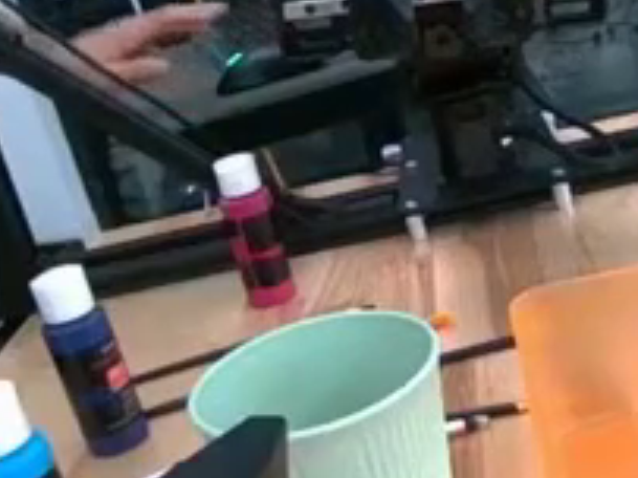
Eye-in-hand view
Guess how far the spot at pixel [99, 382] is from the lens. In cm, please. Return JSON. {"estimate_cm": 53.6}
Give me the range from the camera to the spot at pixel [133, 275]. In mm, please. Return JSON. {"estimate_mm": 798}
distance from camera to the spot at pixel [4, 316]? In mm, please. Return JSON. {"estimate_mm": 796}
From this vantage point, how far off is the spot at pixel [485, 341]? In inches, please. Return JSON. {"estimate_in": 21.9}
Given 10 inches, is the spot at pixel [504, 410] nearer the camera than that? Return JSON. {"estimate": false}
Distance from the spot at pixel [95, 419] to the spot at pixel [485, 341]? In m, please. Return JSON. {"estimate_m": 0.211}
